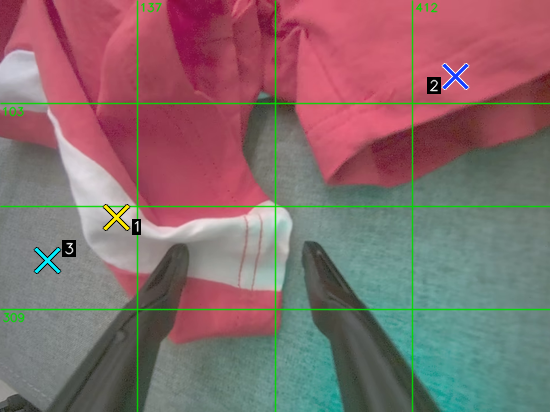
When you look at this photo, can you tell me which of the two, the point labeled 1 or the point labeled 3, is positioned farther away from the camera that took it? the point labeled 3
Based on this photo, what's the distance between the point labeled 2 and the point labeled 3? around 200 millimeters
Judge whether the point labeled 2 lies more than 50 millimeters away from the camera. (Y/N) Y
